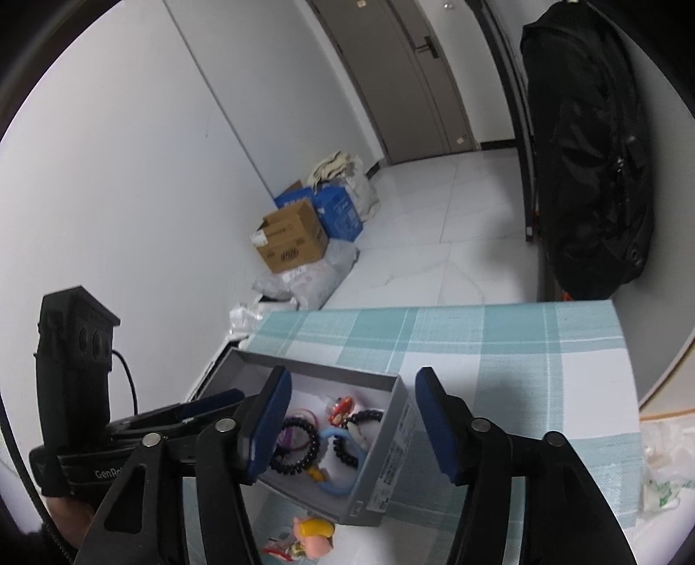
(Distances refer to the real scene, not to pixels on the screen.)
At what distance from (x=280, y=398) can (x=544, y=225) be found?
468mm

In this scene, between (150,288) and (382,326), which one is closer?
(382,326)

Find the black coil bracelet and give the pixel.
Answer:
(295, 447)

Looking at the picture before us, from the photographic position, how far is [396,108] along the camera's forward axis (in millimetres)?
1821

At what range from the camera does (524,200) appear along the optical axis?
0.734 m

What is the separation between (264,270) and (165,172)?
64.7 cm

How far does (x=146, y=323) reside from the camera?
729 mm

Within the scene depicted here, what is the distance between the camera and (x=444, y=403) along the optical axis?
8.4cm

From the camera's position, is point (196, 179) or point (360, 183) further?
point (360, 183)

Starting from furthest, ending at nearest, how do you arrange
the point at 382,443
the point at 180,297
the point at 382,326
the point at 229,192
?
the point at 229,192 → the point at 180,297 → the point at 382,326 → the point at 382,443

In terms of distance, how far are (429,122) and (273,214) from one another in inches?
64.61

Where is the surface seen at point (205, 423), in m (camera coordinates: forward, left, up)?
(0.108, 0.074, -0.060)

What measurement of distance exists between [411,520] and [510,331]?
0.567ft

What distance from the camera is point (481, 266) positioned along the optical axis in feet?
2.887

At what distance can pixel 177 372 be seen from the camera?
0.832 metres

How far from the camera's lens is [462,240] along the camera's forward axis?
3.381 ft

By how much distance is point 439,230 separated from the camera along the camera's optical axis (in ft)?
3.765

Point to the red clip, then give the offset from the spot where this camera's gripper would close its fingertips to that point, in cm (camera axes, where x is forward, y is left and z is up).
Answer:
[341,404], offset (7.8, 1.2, -4.7)

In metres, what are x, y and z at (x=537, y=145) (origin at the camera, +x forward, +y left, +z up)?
(0.307, -0.301, 0.256)
